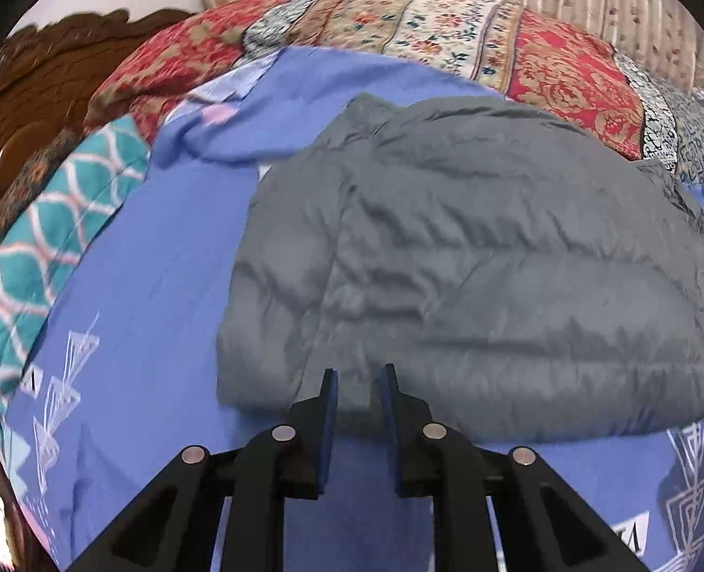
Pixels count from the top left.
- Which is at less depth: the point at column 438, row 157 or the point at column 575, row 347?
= point at column 575, row 347
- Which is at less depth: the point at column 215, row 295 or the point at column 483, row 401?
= point at column 483, row 401
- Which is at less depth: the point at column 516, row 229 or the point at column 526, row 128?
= point at column 516, row 229
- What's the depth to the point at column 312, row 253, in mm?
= 166
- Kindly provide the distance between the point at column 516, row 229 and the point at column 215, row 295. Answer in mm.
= 218
